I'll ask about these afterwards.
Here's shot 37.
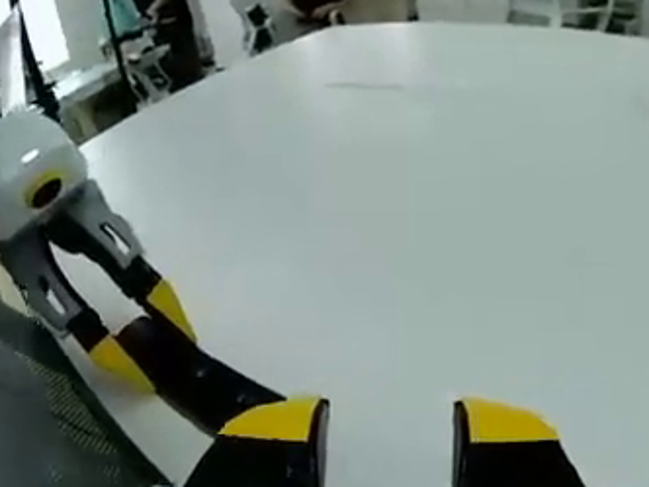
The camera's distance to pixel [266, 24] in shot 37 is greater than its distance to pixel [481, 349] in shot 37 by 2442 mm.
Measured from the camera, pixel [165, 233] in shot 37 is 402 mm away.
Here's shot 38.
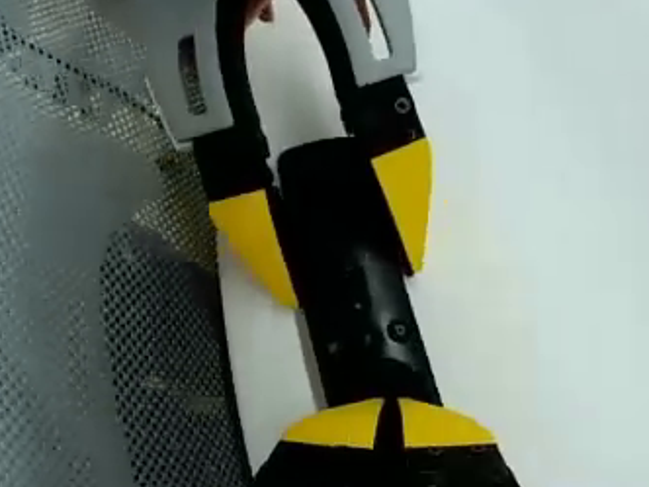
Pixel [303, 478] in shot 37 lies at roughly 79 mm from the camera.
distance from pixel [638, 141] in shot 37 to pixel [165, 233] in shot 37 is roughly 519 mm
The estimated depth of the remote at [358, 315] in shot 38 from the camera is 148 mm.
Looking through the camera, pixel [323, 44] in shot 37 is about 1019 mm away.
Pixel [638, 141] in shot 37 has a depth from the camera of 348 mm.
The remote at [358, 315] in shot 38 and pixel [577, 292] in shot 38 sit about 87 mm from each other.
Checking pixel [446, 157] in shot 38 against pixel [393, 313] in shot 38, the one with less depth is pixel [393, 313] in shot 38.
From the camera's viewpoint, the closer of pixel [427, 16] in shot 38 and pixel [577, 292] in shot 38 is pixel [577, 292] in shot 38.
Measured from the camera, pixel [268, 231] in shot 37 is 365 mm away.
